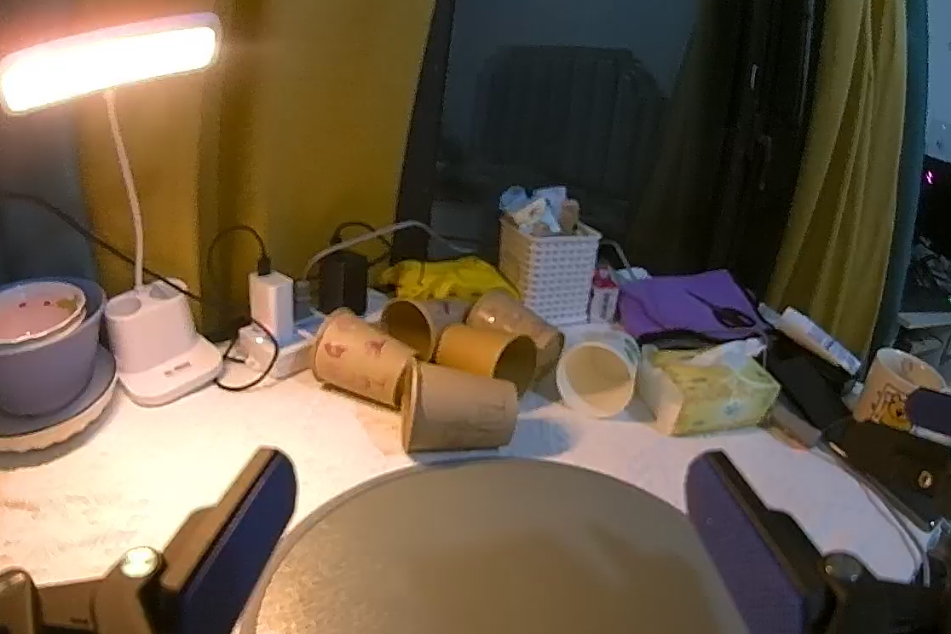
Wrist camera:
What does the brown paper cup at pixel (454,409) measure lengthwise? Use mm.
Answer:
88 mm.
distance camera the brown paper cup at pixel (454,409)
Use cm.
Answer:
38 cm.
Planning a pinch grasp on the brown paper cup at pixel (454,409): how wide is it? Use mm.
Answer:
60 mm.
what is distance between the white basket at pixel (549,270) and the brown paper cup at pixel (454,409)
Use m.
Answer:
0.28 m.
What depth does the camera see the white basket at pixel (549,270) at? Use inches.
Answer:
24 in.
